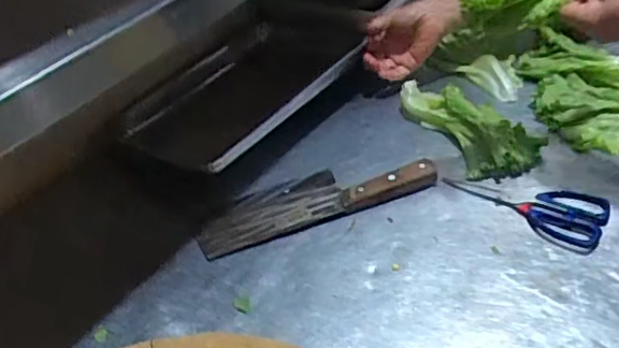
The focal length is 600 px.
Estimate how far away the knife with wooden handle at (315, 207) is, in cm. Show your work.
Edge pixels: (196, 240), (432, 160)
Actual span across the view ~ 29.8 cm
Apparent span = sqrt((432 - 196)**2 + (240 - 160)**2) = 249 px
Distance = focal length * actual span / apparent span = 600 * 29.8 / 249 = 71.8 cm
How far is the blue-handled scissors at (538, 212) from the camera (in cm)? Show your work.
Edge pixels: (442, 180), (609, 216)
Actual span across the view ~ 19.5 cm
Apparent span = sqrt((609 - 442)**2 + (216 - 180)**2) = 171 px
Distance = focal length * actual span / apparent span = 600 * 19.5 / 171 = 68.4 cm
